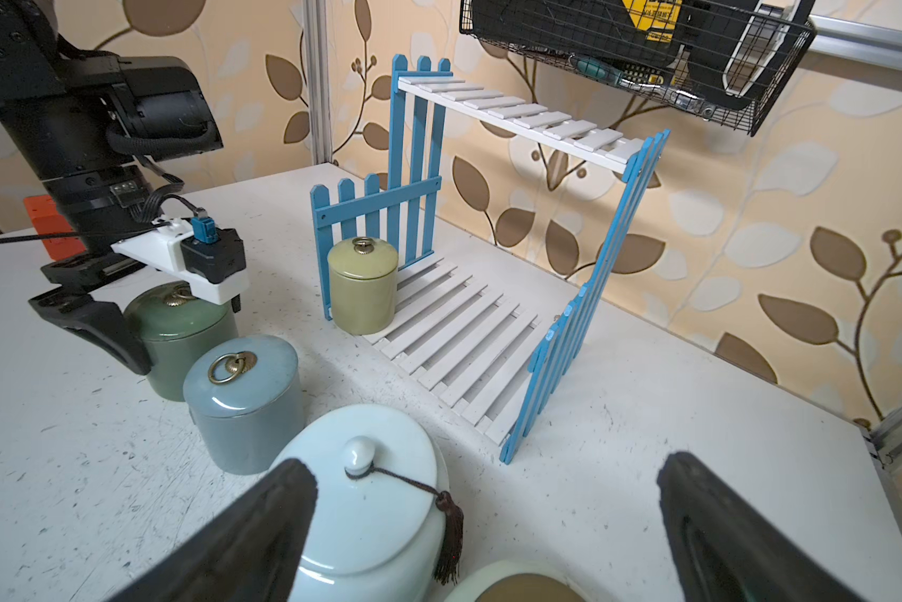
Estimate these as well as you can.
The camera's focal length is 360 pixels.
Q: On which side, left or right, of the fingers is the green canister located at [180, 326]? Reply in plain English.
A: To center on the green canister located at [180, 326], the arm must translate left.
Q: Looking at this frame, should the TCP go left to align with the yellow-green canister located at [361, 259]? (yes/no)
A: Yes
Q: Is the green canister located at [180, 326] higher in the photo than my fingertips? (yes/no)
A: Yes.
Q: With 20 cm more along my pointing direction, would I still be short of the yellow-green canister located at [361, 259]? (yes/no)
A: Yes
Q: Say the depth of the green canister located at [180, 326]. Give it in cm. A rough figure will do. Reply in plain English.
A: From the viewpoint of this photo, the green canister located at [180, 326] is 32 cm away.
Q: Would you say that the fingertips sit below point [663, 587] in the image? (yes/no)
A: No.
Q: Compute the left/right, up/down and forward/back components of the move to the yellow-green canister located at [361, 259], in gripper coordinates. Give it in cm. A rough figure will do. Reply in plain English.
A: Using the gripper's own axes, the move from the fingertips to the yellow-green canister located at [361, 259] is 14 cm left, 8 cm down and 31 cm forward.
